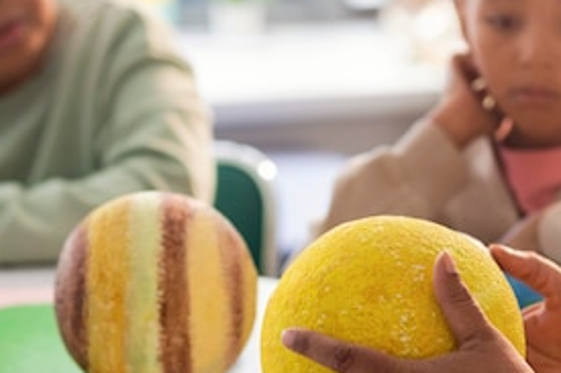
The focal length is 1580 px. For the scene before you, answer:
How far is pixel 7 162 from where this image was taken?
194cm

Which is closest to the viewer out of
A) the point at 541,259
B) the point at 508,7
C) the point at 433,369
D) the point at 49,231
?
the point at 433,369

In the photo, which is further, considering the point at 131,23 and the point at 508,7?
the point at 131,23

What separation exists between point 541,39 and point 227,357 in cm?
43

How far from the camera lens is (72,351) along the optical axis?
1.18 metres

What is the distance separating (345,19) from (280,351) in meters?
3.32

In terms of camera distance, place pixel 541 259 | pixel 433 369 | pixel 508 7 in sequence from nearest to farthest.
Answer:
pixel 433 369, pixel 541 259, pixel 508 7

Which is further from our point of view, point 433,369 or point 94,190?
point 94,190

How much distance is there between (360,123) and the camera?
341 cm

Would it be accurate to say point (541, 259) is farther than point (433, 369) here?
Yes

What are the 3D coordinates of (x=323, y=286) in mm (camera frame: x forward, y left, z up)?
(961, -26, -61)

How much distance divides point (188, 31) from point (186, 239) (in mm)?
2943

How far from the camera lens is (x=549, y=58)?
1.41 m

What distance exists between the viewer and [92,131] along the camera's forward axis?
6.36ft

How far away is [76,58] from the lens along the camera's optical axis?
1.96m

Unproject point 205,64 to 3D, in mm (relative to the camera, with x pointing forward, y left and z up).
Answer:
(3650, 175, 283)

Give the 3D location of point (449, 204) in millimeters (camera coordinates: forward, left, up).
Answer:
(1547, -166, -18)

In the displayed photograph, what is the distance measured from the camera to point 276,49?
12.6 ft

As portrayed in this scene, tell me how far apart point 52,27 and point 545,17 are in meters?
0.77

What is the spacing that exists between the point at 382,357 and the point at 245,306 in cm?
29

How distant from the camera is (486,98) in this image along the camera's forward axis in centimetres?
155

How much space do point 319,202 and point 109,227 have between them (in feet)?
5.44

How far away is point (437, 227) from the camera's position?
99cm
